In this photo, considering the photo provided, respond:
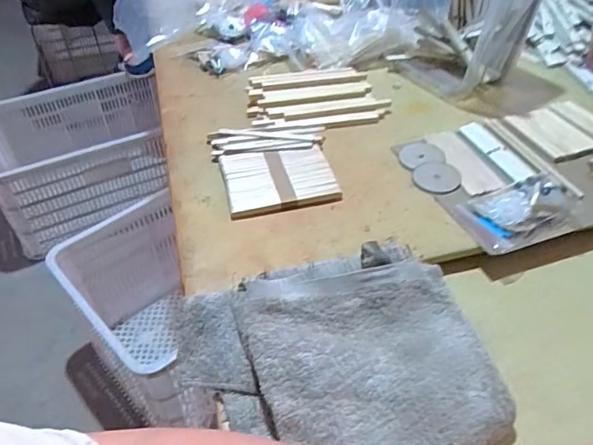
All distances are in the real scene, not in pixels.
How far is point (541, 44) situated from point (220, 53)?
0.528 meters

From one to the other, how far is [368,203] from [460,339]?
0.193m

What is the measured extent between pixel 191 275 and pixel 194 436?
173 mm

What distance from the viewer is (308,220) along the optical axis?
1.756ft

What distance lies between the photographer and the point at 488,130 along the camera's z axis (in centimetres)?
64.8

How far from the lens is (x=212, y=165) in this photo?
0.603 m

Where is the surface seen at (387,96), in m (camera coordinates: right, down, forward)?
(0.130, -0.181, 0.710)

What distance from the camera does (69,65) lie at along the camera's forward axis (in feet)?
7.145

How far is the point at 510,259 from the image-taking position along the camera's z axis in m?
0.504

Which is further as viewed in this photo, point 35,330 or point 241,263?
point 35,330

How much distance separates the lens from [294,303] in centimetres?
40.5

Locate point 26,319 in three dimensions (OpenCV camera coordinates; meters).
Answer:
(-0.789, 0.283, 1.452)

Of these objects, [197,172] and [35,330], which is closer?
[197,172]

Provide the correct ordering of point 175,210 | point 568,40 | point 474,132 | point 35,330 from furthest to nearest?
point 35,330, point 568,40, point 474,132, point 175,210

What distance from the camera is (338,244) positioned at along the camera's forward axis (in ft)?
1.666

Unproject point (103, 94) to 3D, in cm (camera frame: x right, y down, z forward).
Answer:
(-64.7, -42.8, 165.6)

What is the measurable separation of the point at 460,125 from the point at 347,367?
417 millimetres

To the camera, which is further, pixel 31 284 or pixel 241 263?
pixel 31 284

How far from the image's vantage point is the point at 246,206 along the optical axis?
21.38 inches

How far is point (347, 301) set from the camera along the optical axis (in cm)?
41.4

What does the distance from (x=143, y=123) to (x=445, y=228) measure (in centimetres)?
144.5

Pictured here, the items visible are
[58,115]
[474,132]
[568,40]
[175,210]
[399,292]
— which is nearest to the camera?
[399,292]

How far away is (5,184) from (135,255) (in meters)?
0.403
